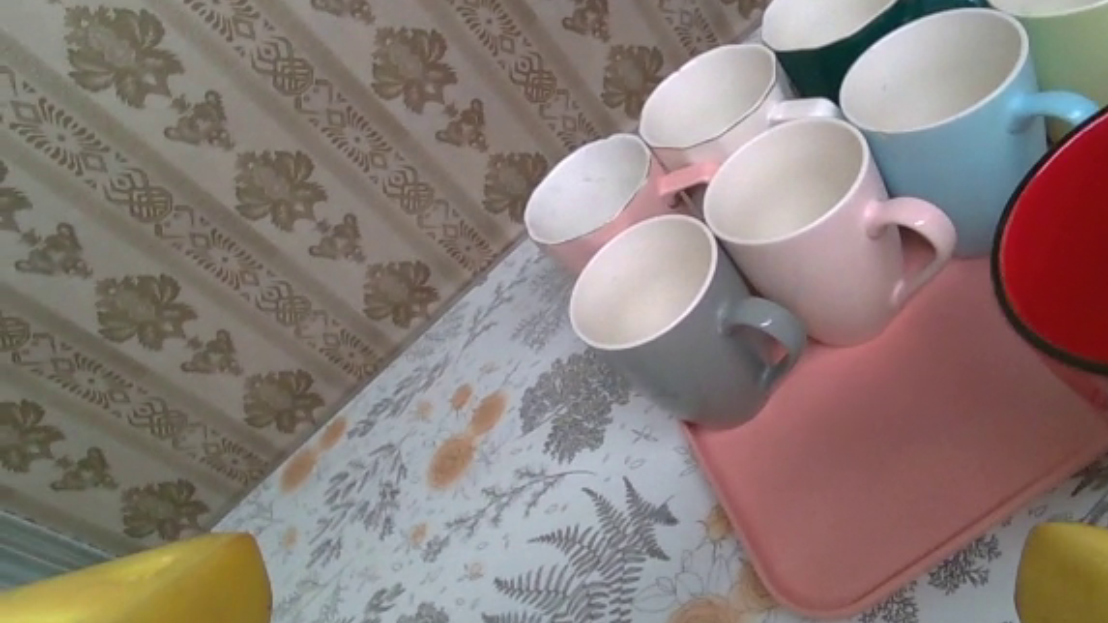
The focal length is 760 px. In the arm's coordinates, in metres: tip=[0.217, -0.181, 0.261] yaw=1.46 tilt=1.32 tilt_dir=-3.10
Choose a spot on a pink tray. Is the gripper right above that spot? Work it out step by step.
Pink tray: at (871, 442)
Spot straight below the gripper: below the image
Gap right in the image ≈ -0.007 m
Gap up in the image ≈ 0.168 m
Image right, in the arm's axes = (cos(yaw), sin(yaw)) = (cos(1.46), sin(1.46)) = (0.111, 0.994)
Image up, in the arm's axes = (-sin(yaw), cos(yaw)) = (-0.994, 0.111)
Move = gap right × image right + gap up × image up = -0.007 × (0.111, 0.994) + 0.168 × (-0.994, 0.111) = (-0.168, 0.012) m
Goal = tip + move = (0.217, -0.181) + (-0.168, 0.012) = (0.049, -0.169) m
Distance to move = √((-0.168)² + 0.012²) = 0.168 m
Lined up (within 0.02 m)? 0.168 ≥ 0.02, so no
